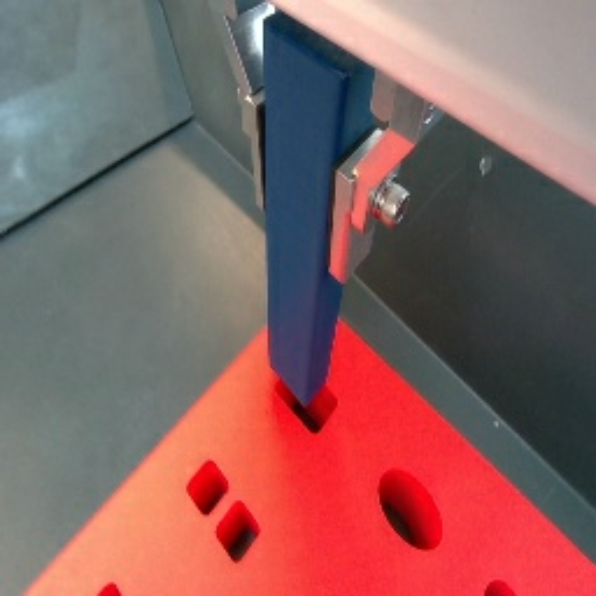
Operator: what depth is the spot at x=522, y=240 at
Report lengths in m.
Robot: 0.234
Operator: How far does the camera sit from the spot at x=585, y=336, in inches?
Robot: 8.8
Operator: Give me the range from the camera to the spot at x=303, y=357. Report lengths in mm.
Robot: 181
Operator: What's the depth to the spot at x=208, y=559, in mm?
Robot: 184
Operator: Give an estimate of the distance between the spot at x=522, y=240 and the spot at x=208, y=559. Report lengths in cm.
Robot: 23.7
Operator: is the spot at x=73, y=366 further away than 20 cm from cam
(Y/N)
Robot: Y
